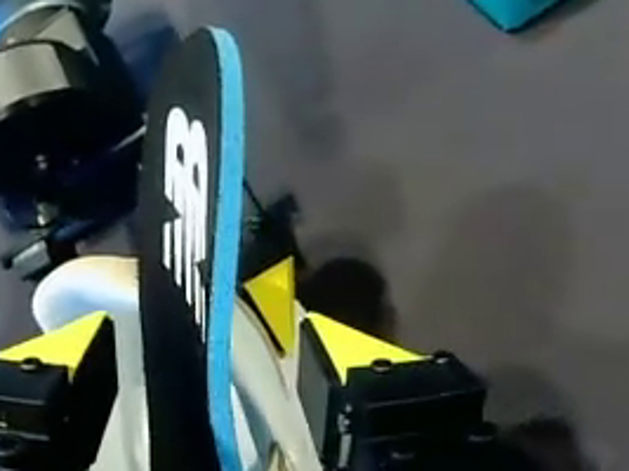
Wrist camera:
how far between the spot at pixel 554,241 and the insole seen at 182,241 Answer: I get 180 mm.
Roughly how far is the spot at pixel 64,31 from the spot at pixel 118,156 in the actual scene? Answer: approx 61 mm
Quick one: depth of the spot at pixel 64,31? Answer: Estimated at 178 mm.
